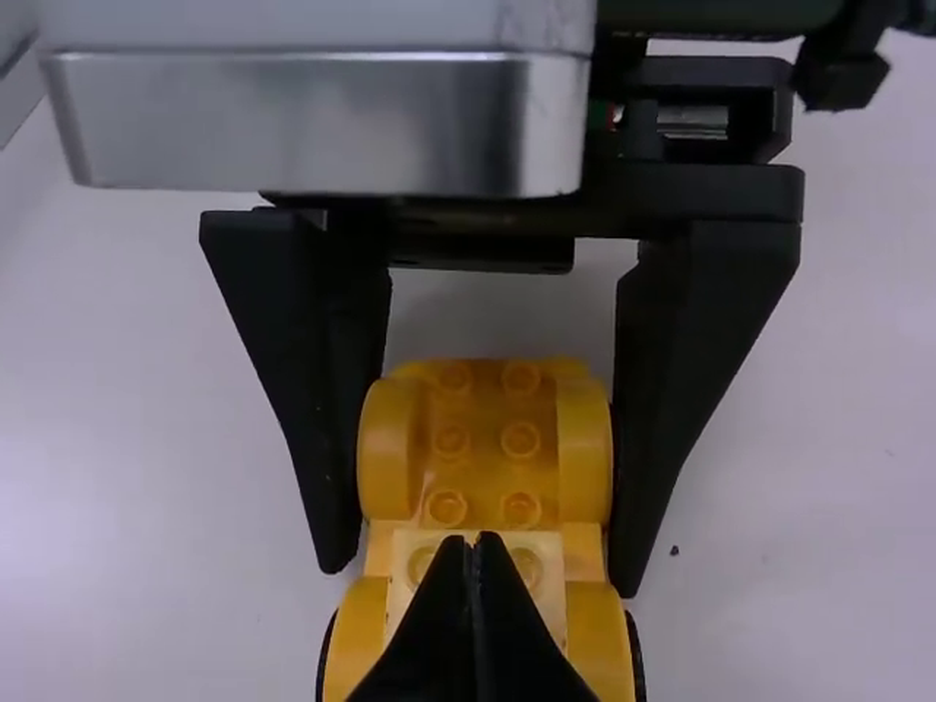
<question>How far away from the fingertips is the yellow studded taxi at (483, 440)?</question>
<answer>3.3 cm</answer>
